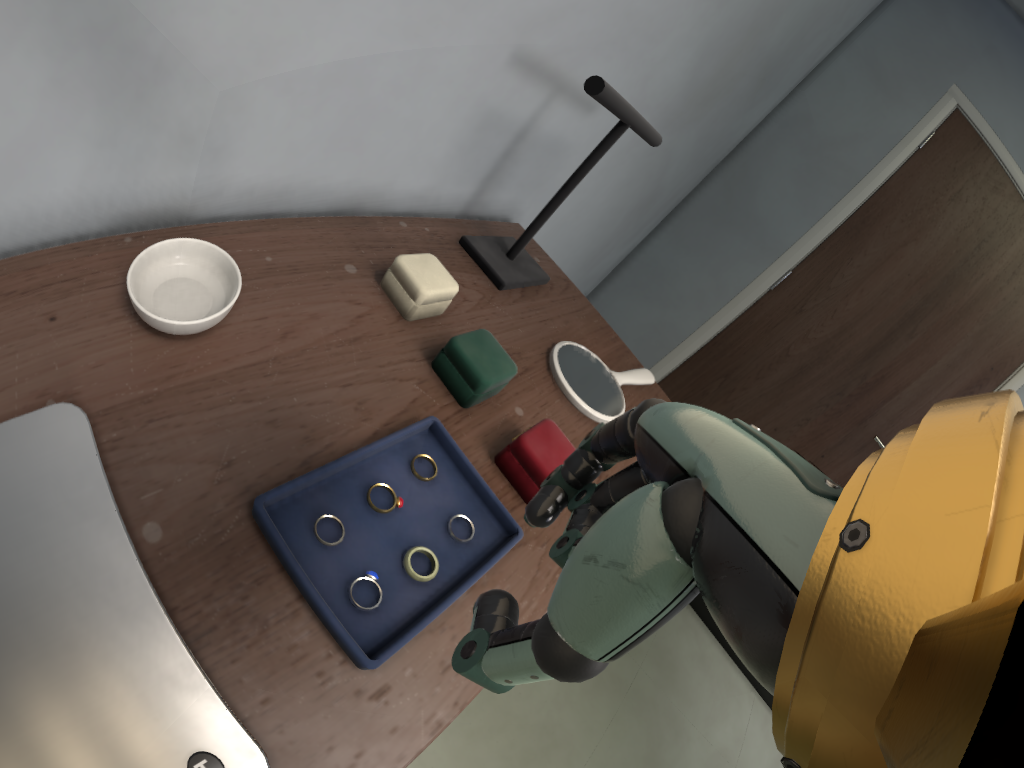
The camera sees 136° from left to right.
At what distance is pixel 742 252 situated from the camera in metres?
1.203

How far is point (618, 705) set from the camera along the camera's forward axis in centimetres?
110.9

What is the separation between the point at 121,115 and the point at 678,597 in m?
0.385

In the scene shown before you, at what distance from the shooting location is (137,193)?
22.7 centimetres

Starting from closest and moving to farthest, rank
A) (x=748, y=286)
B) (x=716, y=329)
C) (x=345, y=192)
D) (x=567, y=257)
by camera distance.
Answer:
(x=345, y=192) < (x=567, y=257) < (x=748, y=286) < (x=716, y=329)

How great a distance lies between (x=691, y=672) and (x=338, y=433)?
178.4 cm

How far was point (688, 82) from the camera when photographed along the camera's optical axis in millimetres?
616

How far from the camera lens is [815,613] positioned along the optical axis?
0.112ft

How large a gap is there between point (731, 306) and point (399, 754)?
1.423 metres

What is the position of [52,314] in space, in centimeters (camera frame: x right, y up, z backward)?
(-30.2, 4.6, -16.5)

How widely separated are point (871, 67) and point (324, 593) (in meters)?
1.739

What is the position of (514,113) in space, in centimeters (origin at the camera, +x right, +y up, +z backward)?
(0.3, 33.5, -46.4)

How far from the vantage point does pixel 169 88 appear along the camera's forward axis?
18.2 centimetres

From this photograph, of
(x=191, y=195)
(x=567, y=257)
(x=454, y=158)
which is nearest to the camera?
(x=191, y=195)

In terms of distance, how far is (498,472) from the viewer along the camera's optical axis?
0.340 metres

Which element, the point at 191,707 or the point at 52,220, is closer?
the point at 191,707

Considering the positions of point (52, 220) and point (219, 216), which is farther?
point (219, 216)

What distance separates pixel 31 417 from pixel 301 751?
220 millimetres

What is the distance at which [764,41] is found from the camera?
0.596 meters

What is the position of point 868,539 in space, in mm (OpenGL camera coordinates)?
(38, -16, -33)

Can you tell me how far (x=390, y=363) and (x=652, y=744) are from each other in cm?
155.2

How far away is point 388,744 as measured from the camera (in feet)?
0.548

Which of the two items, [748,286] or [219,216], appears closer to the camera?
[219,216]
